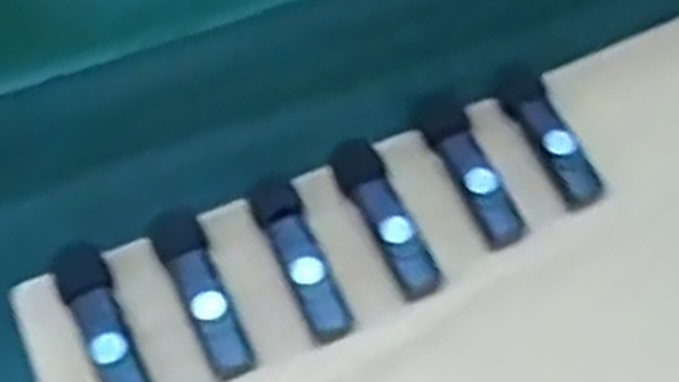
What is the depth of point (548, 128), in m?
0.410
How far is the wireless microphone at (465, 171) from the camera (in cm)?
40.8
